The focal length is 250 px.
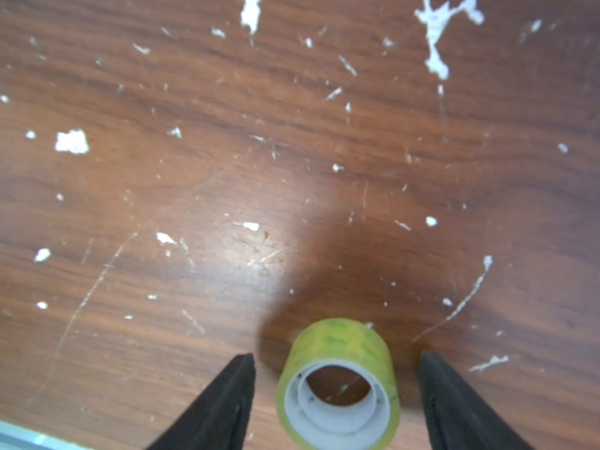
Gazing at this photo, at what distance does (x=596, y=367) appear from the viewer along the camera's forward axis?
0.08 meters

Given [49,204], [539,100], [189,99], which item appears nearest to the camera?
[539,100]

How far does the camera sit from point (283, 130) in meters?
0.09

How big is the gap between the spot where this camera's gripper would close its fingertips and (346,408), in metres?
0.02

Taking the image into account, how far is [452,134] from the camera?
79 millimetres

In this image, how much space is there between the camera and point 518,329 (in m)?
0.09

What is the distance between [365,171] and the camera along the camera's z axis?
3.44 inches

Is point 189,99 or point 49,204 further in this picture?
point 49,204

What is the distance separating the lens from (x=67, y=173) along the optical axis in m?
0.11

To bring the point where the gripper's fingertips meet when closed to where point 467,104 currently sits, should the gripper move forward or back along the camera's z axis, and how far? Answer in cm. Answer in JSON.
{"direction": "back", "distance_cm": 1.7}

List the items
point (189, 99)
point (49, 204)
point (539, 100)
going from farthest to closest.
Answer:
point (49, 204) > point (189, 99) > point (539, 100)

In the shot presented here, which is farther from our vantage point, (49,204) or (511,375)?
(49,204)

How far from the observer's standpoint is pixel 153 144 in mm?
103

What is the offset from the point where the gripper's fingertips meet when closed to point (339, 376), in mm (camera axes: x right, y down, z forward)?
(2, 6, 8)

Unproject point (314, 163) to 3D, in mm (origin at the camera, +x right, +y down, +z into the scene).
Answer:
(6, -20, 90)

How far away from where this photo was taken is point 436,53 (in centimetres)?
7.6

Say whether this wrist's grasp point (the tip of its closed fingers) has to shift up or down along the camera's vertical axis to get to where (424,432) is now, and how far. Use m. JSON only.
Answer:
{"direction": "down", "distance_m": 0.030}

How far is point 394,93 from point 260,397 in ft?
0.41

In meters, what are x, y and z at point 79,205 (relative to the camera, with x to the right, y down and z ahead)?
(-0.091, -0.008, 0.115)

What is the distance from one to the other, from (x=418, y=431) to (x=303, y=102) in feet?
0.43

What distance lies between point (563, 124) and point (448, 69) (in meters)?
0.04

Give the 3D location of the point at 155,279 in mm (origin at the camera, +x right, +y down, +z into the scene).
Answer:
(-61, 22, 114)

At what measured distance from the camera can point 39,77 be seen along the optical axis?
10.9 centimetres

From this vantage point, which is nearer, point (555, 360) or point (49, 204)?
point (555, 360)

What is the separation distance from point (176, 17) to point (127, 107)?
1.40 inches

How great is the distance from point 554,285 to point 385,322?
2.38 inches

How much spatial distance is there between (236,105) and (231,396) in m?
0.09
